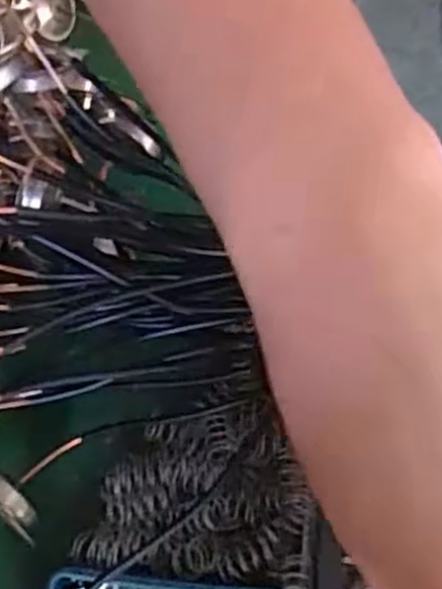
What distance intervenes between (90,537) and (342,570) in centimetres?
7.9

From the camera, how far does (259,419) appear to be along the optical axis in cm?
25.2

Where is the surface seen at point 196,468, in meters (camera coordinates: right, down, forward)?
(-0.007, 0.056, 0.254)

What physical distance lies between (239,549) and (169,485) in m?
0.030

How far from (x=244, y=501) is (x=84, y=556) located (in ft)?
0.170

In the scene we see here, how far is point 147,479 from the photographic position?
0.253m

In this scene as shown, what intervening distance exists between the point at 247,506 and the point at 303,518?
0.018 metres

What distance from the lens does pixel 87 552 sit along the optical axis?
248mm

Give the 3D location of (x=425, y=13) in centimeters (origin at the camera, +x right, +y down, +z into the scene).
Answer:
(8.9, -12.2, 30.5)

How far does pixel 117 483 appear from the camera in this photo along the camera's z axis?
252mm

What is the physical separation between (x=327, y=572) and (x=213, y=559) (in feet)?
0.117

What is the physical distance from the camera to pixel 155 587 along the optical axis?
9.41 inches

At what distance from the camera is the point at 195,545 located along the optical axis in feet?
0.804

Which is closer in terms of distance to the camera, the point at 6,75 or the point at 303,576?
the point at 6,75

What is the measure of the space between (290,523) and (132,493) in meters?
0.051

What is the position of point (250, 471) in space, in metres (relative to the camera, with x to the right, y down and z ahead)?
(0.010, 0.056, 0.249)

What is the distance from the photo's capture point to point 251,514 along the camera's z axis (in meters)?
0.244

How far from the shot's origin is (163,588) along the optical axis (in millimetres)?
238

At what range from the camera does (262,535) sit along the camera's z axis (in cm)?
24.1
